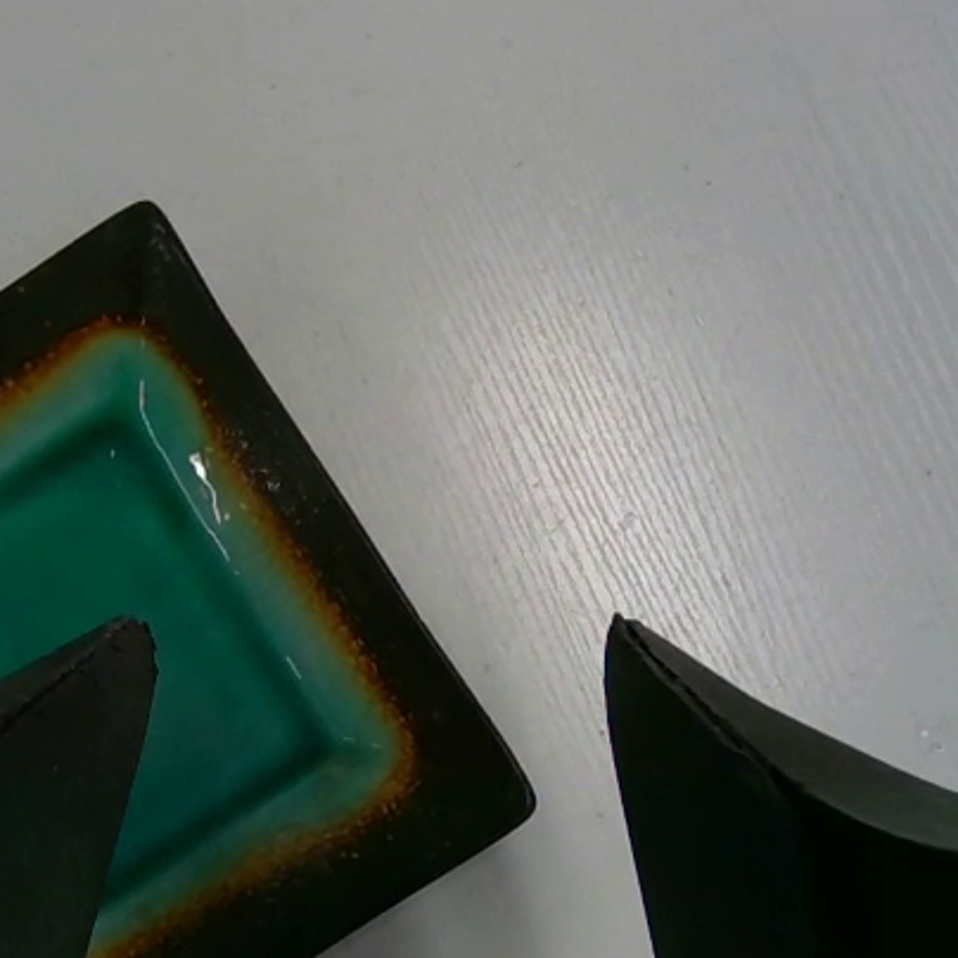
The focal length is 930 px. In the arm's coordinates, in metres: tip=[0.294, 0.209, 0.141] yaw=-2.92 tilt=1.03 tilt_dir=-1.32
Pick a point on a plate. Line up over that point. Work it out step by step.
Plate: at (79, 458)
Going straight down, the gripper lands at: (407, 655)
Offset right in the picture ≈ -0.099 m
Offset up in the picture ≈ 0.057 m
Picture right, in the arm's axes = (cos(yaw), sin(yaw)) = (cos(-2.92), sin(-2.92)) = (-0.976, -0.220)
Picture up, in the arm's axes = (-sin(yaw), cos(yaw)) = (0.220, -0.976)
Move = offset right × picture right + offset up × picture up = -0.099 × (-0.976, -0.220) + 0.057 × (0.220, -0.976) = (0.109, -0.034) m
New position = tip + move = (0.294, 0.209) + (0.109, -0.034) = (0.403, 0.175) m
Distance to move = √(0.109² + (-0.034)²) = 0.114 m
Lined up already (within 0.02 m)? 0.114 ≥ 0.02, so no
